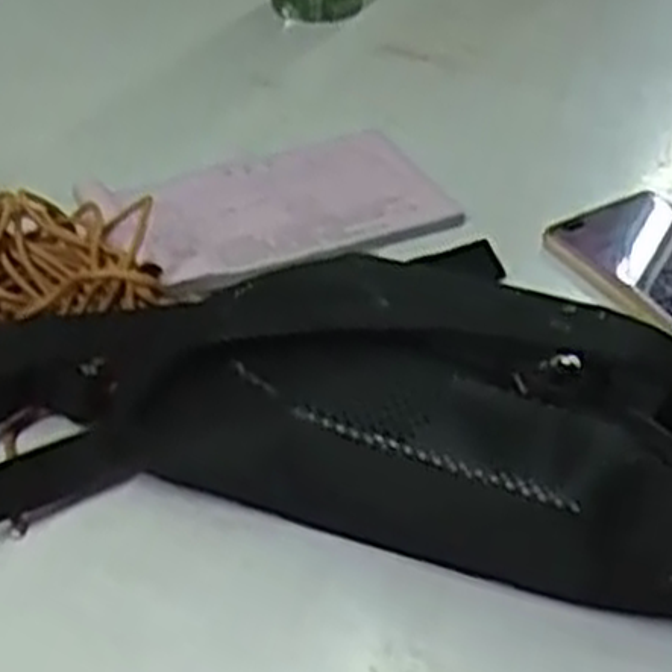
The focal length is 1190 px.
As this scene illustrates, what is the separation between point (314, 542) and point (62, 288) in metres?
0.193

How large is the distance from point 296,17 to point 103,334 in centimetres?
43.0

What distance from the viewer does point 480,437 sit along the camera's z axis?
463mm

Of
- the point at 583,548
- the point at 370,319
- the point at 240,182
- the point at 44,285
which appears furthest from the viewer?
the point at 240,182

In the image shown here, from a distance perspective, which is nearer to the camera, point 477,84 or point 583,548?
point 583,548

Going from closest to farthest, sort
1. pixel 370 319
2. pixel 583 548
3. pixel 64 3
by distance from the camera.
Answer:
pixel 583 548 < pixel 370 319 < pixel 64 3

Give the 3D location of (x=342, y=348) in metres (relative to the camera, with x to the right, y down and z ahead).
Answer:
(0.002, 0.005, 0.475)

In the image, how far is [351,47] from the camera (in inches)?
33.86

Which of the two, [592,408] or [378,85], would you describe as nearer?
[592,408]

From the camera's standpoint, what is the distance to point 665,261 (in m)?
0.613

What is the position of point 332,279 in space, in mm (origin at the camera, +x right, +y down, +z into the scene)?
(-1, -25, 534)

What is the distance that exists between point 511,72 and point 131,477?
470mm

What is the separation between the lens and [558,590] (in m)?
0.447

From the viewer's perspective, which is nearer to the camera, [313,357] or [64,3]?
[313,357]

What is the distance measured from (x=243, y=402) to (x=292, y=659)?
116 millimetres

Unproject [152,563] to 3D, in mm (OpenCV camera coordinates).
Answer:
(-72, 89, 469)

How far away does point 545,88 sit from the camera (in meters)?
0.805

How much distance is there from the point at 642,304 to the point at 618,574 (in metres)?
0.187

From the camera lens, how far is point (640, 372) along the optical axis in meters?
0.436

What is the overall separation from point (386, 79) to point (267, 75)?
83 mm

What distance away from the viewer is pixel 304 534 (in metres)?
0.479

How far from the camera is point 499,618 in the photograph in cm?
45.0

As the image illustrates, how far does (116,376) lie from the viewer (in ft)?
1.741
